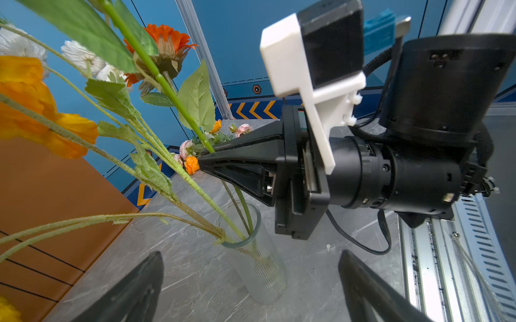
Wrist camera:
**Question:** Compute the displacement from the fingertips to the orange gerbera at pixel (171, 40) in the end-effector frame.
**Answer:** Estimate: 10 centimetres left, 11 centimetres up and 22 centimetres forward.

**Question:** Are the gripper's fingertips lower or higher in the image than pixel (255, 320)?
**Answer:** The gripper's fingertips are higher in the image.

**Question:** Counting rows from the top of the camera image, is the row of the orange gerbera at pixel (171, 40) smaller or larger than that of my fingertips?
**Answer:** The row number is smaller for the orange gerbera at pixel (171, 40).

